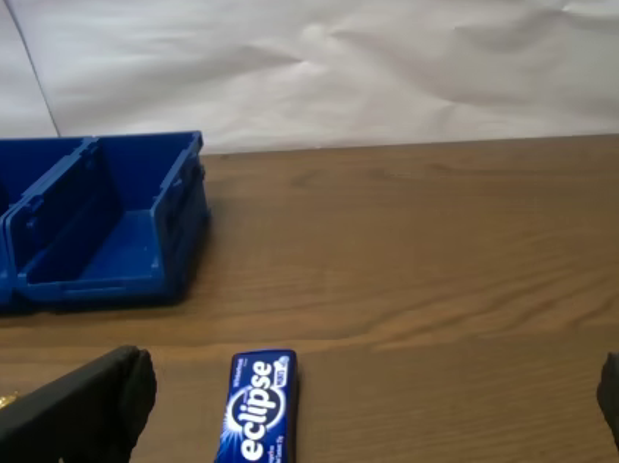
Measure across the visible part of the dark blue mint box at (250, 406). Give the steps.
Physical span ≈ 3.7 cm
Edges: (226, 405), (294, 408)
Apparent span = √((294 - 226)² + (408 - 405)²) = 68 px
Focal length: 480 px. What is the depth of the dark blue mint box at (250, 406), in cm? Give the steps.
Distance from the camera = focal length × physical span / apparent span = 480 × 3.7 / 68 = 26.1 cm
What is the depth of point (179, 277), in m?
0.370
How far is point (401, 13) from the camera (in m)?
0.551
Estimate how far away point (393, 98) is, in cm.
60.2
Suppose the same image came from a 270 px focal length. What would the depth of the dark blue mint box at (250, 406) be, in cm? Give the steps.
Distance from the camera = focal length × physical span / apparent span = 270 × 3.7 / 68 = 14.7 cm
